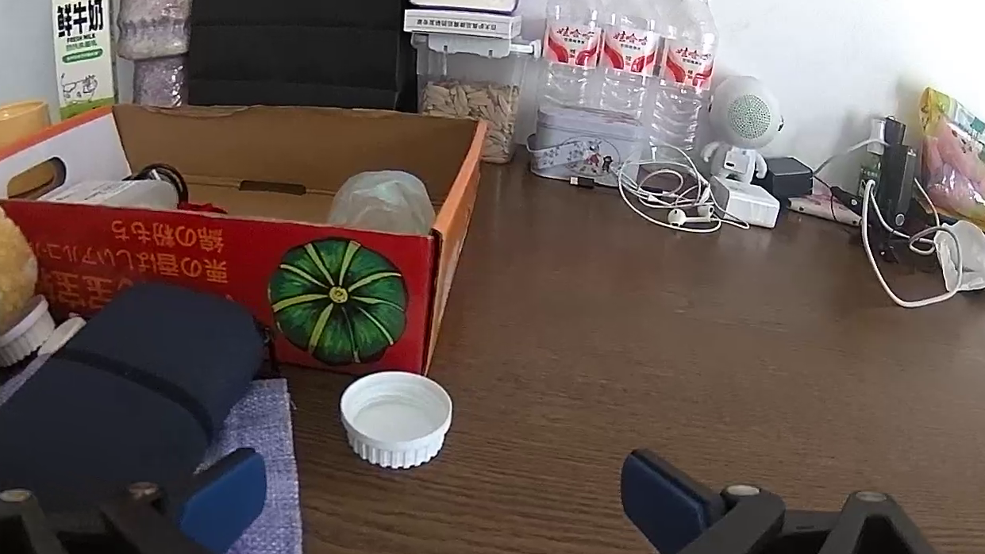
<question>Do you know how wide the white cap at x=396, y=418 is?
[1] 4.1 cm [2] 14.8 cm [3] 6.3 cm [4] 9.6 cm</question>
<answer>1</answer>
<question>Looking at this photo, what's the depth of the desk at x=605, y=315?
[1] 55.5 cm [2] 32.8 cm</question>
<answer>2</answer>
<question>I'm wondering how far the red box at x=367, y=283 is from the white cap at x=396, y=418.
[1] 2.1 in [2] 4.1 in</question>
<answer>1</answer>
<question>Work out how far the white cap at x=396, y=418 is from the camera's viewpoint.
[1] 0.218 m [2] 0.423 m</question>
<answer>1</answer>
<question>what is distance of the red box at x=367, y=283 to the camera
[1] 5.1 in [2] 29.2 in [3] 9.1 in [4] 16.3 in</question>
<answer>3</answer>
